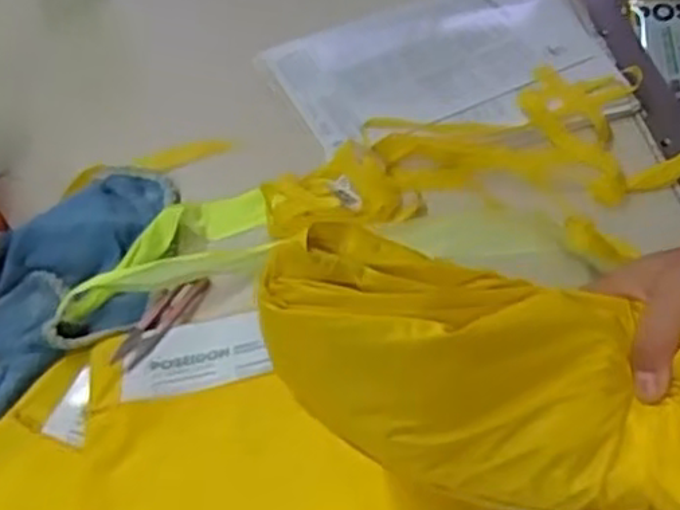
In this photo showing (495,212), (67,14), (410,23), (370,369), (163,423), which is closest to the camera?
(370,369)

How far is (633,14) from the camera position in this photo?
1747mm

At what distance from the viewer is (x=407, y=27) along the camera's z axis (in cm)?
97.1

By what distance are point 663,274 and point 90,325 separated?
18.45 inches

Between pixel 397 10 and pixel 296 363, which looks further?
pixel 397 10

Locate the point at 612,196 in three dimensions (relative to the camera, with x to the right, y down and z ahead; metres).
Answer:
(0.235, -0.050, 0.703)

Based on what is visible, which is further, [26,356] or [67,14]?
[67,14]

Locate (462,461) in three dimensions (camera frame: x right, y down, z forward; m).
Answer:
(0.058, 0.095, 0.398)

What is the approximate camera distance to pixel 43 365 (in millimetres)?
662

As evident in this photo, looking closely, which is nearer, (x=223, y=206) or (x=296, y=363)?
(x=296, y=363)

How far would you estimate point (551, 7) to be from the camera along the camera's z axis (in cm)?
93.4

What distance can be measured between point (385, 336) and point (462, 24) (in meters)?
0.689

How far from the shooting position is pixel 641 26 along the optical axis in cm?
170.2

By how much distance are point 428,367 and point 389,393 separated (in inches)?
0.90

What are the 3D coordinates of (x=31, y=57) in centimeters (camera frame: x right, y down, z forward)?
(-42.0, -27.6, 120.5)

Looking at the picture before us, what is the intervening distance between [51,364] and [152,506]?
0.149 meters

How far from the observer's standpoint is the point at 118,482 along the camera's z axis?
1.925 ft

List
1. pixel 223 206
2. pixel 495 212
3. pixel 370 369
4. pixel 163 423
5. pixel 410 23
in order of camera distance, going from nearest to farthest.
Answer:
pixel 370 369, pixel 163 423, pixel 495 212, pixel 223 206, pixel 410 23

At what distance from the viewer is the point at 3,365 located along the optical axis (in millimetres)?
665

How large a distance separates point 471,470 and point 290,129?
1.665 feet

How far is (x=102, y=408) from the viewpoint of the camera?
2.071ft

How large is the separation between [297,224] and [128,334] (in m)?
0.154

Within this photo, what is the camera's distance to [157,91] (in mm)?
1219
